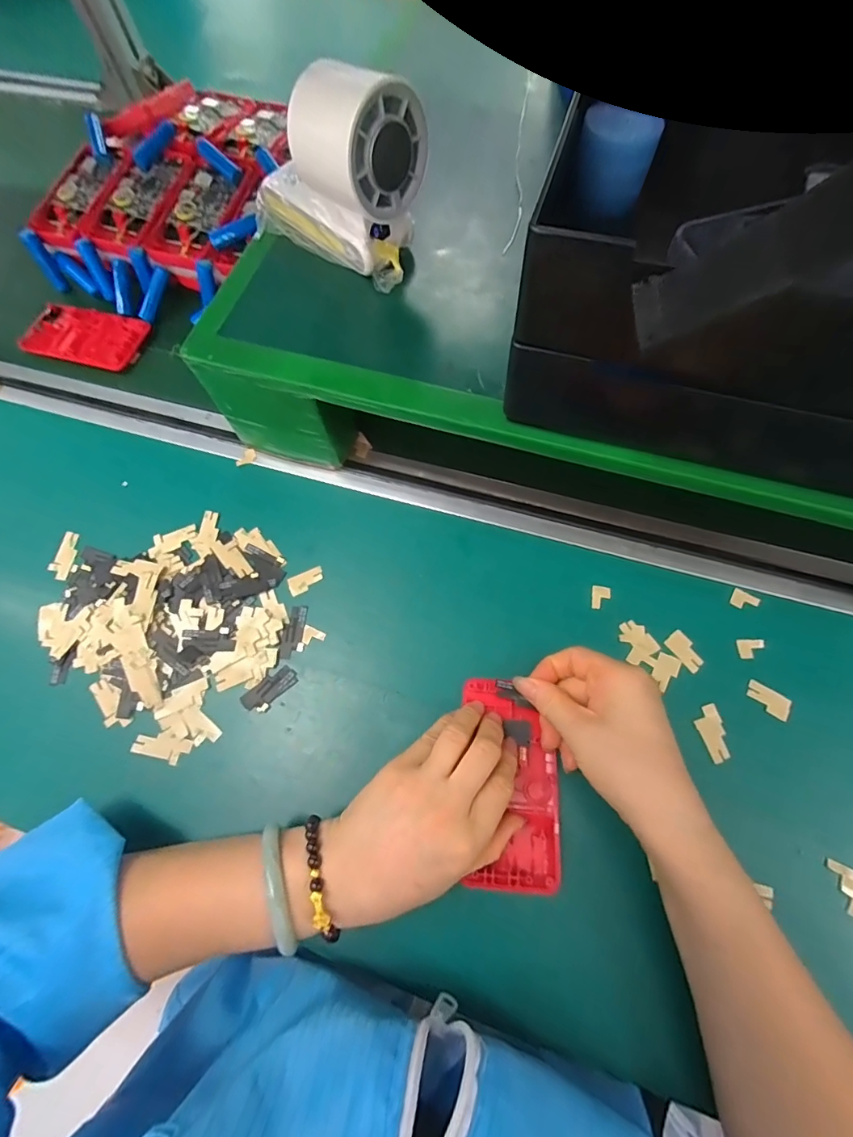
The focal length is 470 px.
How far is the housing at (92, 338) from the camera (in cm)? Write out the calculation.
Endpoints: (29, 326), (142, 350)
Real size ≈ 11.2 cm
Size in pixels = √((142 - 29)² + (350 - 326)²) = 116 px
Depth = focal length · real size / size in pixels = 470 · 11.2 / 116 = 45.4 cm
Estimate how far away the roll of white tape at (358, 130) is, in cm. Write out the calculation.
Endpoints: (367, 69), (368, 219)
Real size ≈ 8.5 cm
Size in pixels = √((368 - 367)² + (219 - 69)²) = 150 px
Depth = focal length · real size / size in pixels = 470 · 8.5 / 150 = 26.6 cm
